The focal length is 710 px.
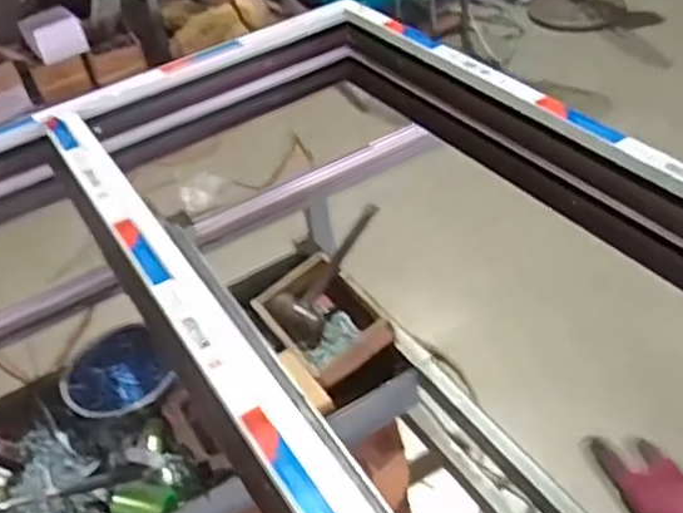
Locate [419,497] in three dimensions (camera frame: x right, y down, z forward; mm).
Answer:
(179, 556, 1635)

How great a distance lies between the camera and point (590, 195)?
38.88 inches

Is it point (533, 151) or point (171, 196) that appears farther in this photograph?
point (171, 196)

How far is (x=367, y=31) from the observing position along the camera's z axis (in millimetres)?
1280

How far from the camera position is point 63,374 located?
124.6cm

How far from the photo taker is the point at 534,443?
1307mm

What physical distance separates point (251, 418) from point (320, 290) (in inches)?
25.28

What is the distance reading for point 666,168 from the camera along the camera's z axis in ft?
2.873

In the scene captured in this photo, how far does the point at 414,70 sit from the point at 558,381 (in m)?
0.578

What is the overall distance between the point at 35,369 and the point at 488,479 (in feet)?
4.677

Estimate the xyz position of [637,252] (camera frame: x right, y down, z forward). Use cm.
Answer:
(38.3, -0.4, 93.6)

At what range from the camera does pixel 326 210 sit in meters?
1.503

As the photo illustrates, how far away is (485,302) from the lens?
4.197 feet

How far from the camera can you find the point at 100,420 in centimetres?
121.6

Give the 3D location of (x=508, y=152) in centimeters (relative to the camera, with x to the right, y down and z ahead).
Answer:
(25.5, -15.9, 110.9)

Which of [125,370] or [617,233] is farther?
[125,370]

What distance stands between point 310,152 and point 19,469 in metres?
1.678

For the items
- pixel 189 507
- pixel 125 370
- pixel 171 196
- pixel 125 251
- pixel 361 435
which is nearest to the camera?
pixel 125 251

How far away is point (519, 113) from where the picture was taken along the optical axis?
1058 mm

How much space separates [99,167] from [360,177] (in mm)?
583

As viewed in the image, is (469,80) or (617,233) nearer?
(617,233)

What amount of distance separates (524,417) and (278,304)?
49.5 centimetres

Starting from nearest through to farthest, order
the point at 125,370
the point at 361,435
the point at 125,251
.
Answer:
the point at 125,251, the point at 125,370, the point at 361,435
